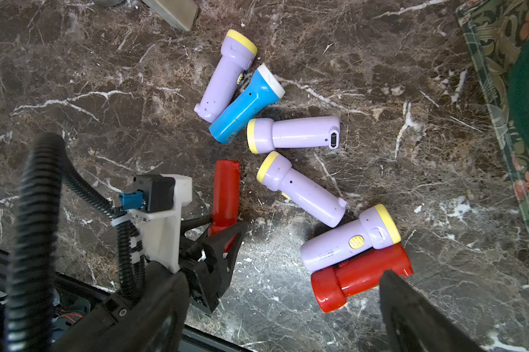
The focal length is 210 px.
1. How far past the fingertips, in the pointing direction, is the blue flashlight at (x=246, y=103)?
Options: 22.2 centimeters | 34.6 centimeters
22.2 centimeters
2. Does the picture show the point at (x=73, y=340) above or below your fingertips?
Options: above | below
below
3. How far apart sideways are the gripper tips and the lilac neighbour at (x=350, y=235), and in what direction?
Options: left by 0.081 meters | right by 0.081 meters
right by 0.081 meters
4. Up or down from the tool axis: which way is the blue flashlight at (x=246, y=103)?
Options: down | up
up
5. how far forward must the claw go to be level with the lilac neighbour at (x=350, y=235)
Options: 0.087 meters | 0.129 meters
0.129 meters
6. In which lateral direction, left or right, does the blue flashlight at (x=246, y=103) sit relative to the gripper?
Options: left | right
left
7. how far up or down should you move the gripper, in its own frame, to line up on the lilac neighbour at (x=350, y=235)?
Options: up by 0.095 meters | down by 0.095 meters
down by 0.095 meters
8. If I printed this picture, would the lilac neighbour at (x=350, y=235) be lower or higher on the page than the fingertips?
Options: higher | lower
higher
